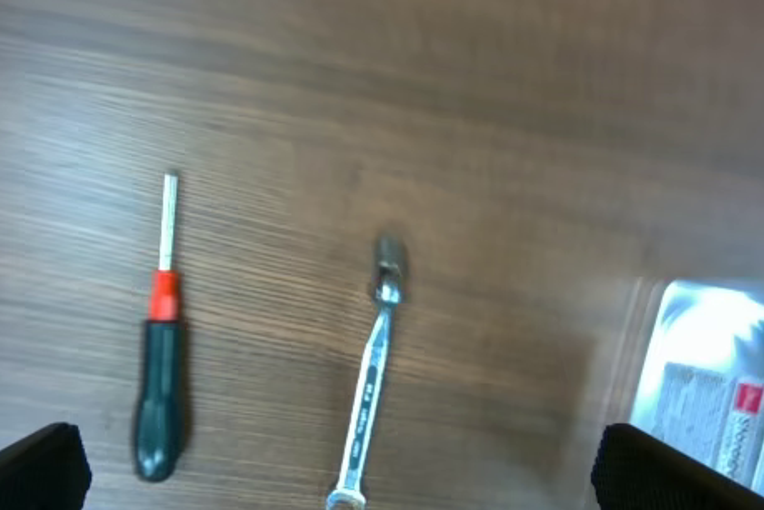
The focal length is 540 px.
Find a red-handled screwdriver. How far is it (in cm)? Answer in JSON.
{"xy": [157, 422], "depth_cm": 25.1}
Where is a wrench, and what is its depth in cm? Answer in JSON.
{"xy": [347, 495], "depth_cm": 27.8}
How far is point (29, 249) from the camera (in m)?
0.26
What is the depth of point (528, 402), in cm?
29.1
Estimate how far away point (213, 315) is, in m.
0.27
